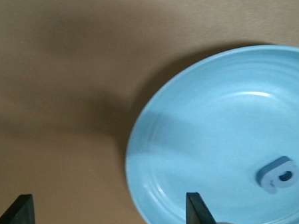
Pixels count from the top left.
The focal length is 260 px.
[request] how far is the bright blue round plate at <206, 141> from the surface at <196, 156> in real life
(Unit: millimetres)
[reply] 16 millimeters
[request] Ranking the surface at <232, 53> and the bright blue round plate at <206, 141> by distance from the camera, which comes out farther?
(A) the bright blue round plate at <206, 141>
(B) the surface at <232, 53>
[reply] (A) the bright blue round plate at <206, 141>
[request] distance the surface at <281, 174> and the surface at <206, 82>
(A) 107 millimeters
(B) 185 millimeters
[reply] (A) 107 millimeters
